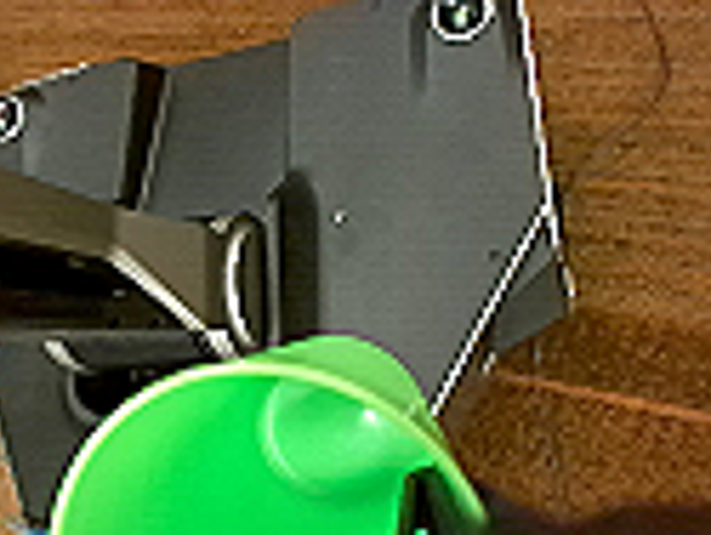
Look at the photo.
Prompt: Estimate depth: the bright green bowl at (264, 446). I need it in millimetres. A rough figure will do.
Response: ~179mm

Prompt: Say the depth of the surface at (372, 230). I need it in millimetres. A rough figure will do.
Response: ~442mm

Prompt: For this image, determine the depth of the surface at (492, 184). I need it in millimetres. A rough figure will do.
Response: ~422mm

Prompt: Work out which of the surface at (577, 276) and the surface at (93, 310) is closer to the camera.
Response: the surface at (93, 310)

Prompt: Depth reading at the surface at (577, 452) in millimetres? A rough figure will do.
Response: ~643mm

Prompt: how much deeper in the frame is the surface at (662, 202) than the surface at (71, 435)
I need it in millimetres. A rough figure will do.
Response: ~141mm

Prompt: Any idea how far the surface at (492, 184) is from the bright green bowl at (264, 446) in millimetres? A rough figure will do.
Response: ~311mm

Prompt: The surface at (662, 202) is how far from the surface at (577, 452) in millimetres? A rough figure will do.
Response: ~335mm

